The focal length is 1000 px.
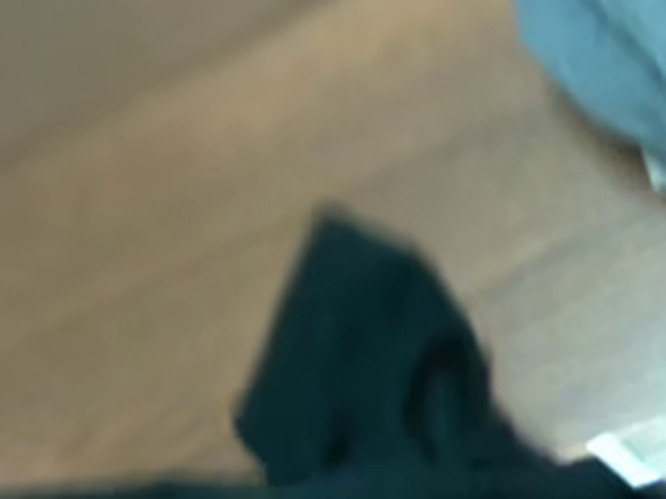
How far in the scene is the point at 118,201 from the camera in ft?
2.489

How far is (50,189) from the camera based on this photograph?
31.50 inches

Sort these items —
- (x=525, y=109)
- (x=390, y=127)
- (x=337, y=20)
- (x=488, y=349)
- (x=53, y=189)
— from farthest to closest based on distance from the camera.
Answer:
(x=53, y=189)
(x=337, y=20)
(x=390, y=127)
(x=525, y=109)
(x=488, y=349)

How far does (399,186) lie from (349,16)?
0.146 metres

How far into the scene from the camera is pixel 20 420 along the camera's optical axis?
723mm

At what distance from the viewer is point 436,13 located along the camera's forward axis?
26.80 inches

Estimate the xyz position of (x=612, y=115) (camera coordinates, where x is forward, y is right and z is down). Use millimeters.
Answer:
(508, 144, -69)

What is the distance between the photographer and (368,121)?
2.208 ft

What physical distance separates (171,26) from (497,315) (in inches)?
12.98

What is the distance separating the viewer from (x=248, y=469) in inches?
24.14

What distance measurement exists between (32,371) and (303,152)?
0.247m

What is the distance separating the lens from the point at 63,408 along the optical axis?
708mm

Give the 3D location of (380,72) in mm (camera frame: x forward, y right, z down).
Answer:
(685, 35, -117)

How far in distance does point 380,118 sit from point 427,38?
0.063 m

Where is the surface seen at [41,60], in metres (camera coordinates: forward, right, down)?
(0.754, -0.197, -0.130)

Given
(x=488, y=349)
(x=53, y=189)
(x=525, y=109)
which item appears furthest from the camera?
(x=53, y=189)

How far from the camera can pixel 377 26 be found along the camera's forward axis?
0.702 m

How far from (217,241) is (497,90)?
213 mm

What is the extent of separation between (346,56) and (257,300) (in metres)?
0.179

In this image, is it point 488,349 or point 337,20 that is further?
point 337,20

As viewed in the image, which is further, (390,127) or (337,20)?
(337,20)

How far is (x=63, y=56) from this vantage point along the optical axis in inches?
29.68

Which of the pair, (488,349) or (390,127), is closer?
(488,349)
